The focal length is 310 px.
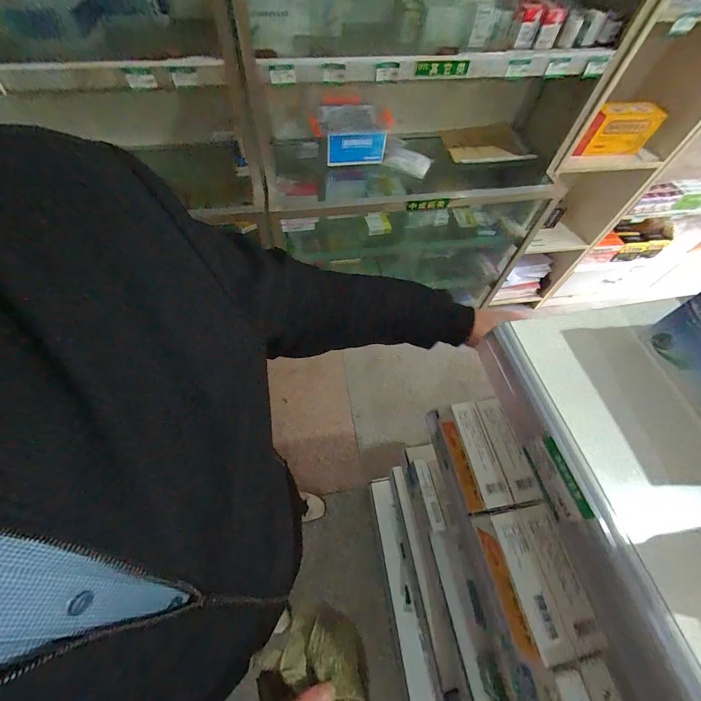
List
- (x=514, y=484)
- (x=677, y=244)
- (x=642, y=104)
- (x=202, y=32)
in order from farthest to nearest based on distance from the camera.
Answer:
1. (x=677, y=244)
2. (x=642, y=104)
3. (x=202, y=32)
4. (x=514, y=484)

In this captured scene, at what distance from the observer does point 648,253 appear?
162.8 cm

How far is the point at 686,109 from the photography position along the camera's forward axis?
1.055 meters

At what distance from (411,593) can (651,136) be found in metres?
1.789

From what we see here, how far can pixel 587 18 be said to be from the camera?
83.2cm

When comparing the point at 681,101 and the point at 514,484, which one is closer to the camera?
the point at 514,484

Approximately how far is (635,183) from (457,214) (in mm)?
692

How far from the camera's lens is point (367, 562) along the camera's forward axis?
1209 mm

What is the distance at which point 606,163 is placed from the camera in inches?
43.55

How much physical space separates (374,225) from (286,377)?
80.9cm

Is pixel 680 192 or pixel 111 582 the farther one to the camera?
pixel 680 192

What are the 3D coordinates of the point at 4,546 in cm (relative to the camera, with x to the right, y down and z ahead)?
(-15.8, 8.9, 14.3)

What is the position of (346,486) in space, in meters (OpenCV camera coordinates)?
(-0.016, 0.566, 1.302)

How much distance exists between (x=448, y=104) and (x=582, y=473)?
1207mm

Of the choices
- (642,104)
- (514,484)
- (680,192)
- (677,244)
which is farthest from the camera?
(677,244)

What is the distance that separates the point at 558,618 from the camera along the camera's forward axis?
0.320m

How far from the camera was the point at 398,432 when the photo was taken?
1.392 meters

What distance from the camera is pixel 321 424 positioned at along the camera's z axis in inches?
56.19

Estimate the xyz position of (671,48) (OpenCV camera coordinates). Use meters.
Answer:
(0.965, -0.907, 0.942)

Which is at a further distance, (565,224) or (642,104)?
(565,224)

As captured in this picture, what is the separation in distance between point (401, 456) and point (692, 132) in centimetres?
156.3

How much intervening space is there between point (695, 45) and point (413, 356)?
133.0 centimetres

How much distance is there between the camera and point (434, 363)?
5.024ft
